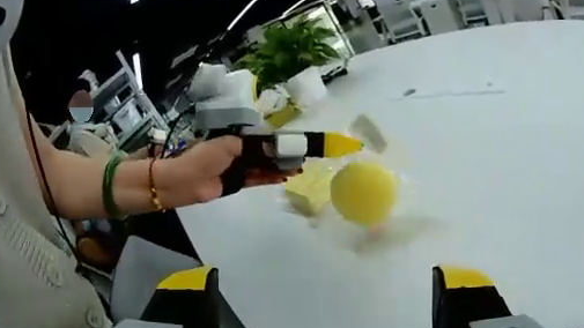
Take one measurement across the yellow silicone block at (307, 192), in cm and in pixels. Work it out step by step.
True size ≈ 9.8 cm
Endpoints: (294, 207), (331, 167)
Apparent size = √((331 - 294)² + (207 - 167)²) = 54 px
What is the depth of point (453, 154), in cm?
33.6
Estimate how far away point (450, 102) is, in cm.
44.8
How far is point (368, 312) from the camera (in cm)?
22.1
